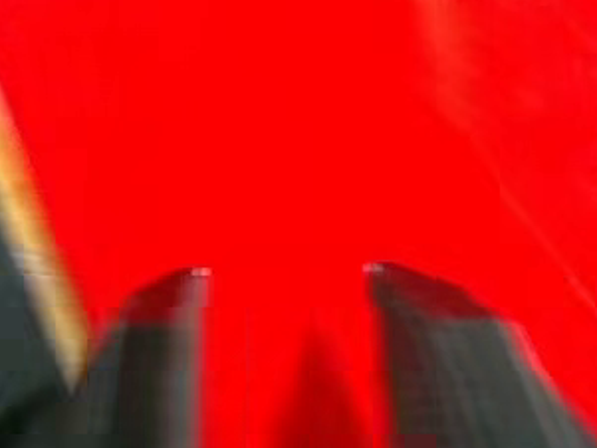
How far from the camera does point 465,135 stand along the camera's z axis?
154 mm

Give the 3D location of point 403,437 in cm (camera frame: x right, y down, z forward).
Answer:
(1.0, 2.1, 7.9)

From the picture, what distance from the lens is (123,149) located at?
0.481ft

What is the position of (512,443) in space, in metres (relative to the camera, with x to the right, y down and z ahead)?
(0.018, 0.018, 0.067)

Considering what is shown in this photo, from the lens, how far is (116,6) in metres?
0.17

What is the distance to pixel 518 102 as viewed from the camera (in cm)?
16.0

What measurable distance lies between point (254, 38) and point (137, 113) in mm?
31

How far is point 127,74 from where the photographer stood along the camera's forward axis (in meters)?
0.16

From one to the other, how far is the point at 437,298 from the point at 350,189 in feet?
0.20

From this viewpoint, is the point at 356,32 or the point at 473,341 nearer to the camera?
the point at 473,341

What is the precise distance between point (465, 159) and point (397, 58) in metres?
0.03

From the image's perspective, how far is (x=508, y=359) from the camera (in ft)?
0.25

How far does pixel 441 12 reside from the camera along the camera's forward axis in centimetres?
17.2

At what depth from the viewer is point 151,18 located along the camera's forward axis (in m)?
0.17

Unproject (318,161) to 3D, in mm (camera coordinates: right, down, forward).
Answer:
(3, -12, 147)

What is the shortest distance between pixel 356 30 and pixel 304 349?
78 mm

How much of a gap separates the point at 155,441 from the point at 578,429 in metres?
0.04

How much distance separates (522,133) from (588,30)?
1.38 inches

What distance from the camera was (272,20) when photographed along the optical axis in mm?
167

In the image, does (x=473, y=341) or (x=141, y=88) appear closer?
(x=473, y=341)
